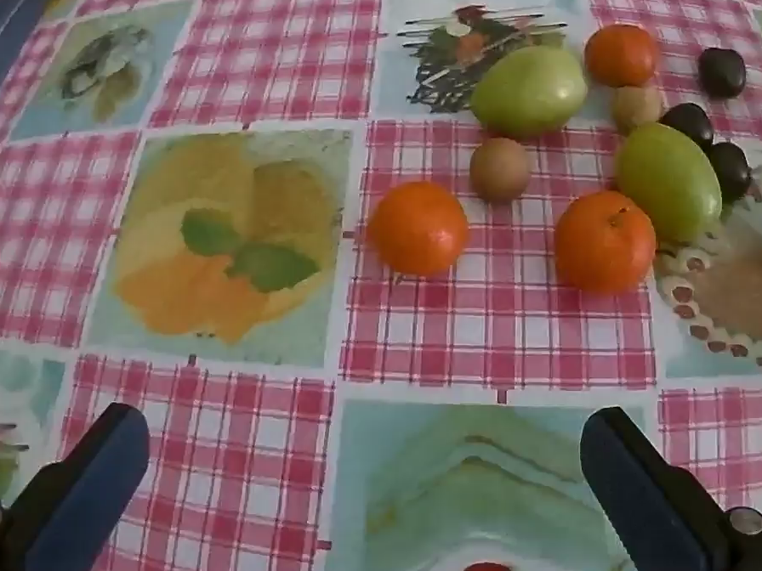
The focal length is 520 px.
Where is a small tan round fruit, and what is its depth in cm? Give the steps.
Location: (500, 168)
Edge pixels: (469, 170), (529, 170)
Size in the image = 529 - 469 = 60 px
True size ≈ 2.4 cm
Distance from the camera = focal length * true size / size in the image = 520 * 2.4 / 60 = 20.8 cm
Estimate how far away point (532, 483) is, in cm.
16.5
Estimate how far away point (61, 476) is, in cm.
7.4
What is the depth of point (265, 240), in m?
0.223
